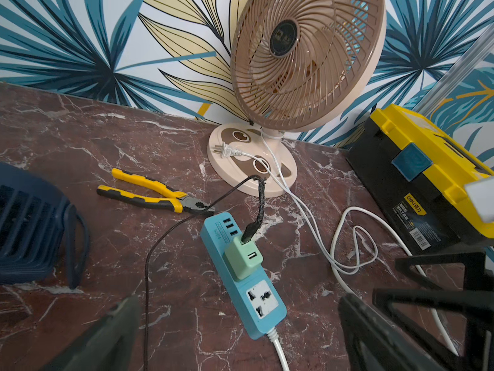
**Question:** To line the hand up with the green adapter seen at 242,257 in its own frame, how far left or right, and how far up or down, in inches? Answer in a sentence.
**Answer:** The alignment correction needed for the green adapter seen at 242,257 in the gripper's frame is 0.2 in right and 3.7 in down.

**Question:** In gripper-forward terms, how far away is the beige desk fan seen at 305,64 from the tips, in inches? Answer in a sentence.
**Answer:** Only counting the approach direction, the beige desk fan seen at 305,64 is forward of the fingertip plane by 10.8 in.

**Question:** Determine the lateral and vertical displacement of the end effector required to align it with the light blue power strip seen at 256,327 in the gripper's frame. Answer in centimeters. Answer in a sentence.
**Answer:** In the gripper's frame, pointing the fingers straight at the light blue power strip seen at 256,327 calls for a shift of 2.1 cm right and 16.5 cm down.

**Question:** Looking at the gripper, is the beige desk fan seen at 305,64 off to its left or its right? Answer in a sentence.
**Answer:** To bring the tool in line with the beige desk fan seen at 305,64, nudge it right.

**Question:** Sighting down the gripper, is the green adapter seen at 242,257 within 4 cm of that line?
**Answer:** No.

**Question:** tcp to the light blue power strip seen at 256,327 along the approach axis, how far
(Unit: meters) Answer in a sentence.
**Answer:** Projected onto the approach axis, the distance from the fingertips to the light blue power strip seen at 256,327 comes to 0.085 m.

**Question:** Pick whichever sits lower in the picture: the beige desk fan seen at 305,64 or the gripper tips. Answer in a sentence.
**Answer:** In the picture, the gripper tips appear lower than the beige desk fan seen at 305,64.

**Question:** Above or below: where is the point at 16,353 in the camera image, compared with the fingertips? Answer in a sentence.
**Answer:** The point at 16,353 appears below the fingertips in the camera image.

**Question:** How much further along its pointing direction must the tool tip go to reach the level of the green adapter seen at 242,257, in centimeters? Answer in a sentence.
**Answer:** The approach depth from the fingertips to the green adapter seen at 242,257 is about 11.9 cm.

